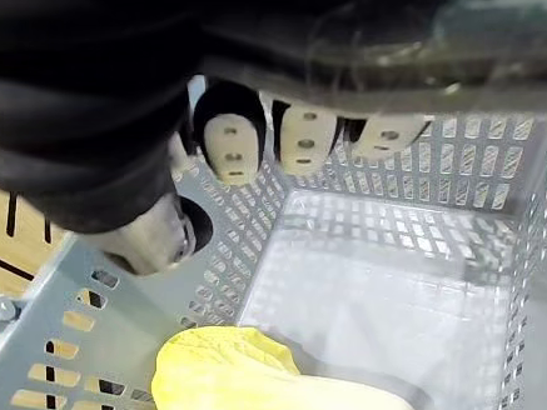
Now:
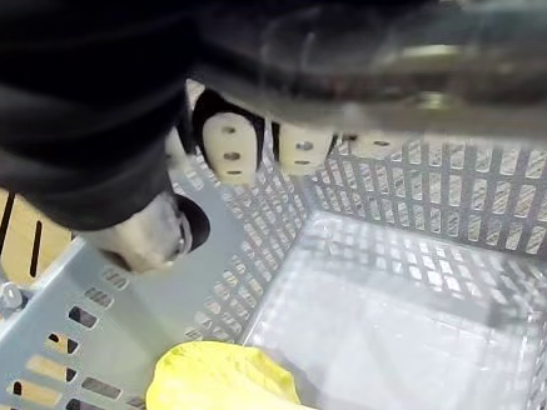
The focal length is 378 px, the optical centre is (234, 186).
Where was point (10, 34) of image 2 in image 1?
on the gripper
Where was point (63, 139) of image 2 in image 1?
on the gripper
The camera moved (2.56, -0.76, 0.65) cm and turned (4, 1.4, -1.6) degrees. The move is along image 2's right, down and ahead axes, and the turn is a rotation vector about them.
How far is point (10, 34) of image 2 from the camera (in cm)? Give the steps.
In image 1: it moves with the camera, so can't triangulate
Estimated depth ~ 4.9 cm
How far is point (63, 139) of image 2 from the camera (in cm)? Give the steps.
In image 1: it moves with the camera, so can't triangulate
Estimated depth ~ 6.3 cm
